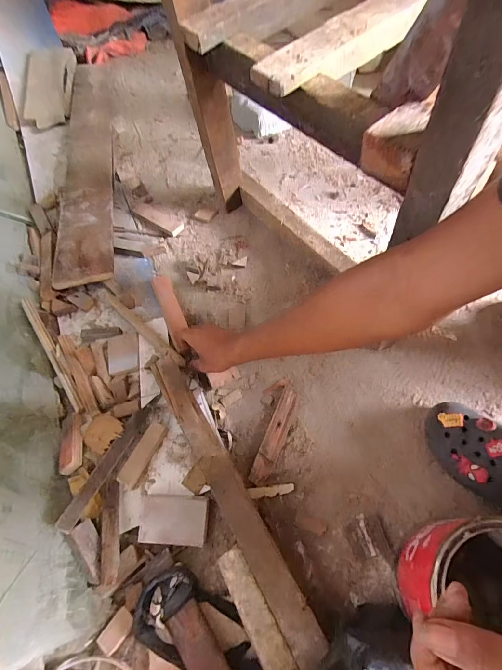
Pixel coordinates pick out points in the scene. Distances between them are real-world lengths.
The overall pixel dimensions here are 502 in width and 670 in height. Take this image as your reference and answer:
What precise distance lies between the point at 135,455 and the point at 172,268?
39.8 cm

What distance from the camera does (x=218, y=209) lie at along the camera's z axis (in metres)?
0.812

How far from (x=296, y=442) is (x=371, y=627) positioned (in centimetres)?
23.3

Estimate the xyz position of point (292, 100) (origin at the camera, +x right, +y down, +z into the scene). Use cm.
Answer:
(5.1, -28.7, 41.7)

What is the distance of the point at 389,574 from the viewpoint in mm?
449

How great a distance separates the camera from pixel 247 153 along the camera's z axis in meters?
0.920

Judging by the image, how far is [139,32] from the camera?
51.64 inches

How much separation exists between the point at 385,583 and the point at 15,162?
128.9cm

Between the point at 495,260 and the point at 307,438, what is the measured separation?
38.4cm

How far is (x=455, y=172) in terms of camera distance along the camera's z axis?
28.8cm

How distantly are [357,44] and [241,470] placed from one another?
608 millimetres

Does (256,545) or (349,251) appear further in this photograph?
(349,251)

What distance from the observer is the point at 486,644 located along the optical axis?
7.15 inches

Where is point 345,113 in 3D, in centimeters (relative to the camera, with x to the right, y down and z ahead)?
(10.9, -25.6, 39.1)

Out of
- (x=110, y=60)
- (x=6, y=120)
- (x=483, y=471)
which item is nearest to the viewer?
(x=483, y=471)

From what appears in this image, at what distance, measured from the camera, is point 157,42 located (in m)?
1.267

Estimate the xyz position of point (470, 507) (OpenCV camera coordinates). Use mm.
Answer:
(303, 238, 468)

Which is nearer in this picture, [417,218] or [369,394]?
[417,218]

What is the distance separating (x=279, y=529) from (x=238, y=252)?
532mm

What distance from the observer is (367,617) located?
38.8cm

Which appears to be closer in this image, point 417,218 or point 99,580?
point 417,218

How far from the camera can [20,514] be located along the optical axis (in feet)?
1.536

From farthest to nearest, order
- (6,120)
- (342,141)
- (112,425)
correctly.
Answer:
(6,120) → (112,425) → (342,141)
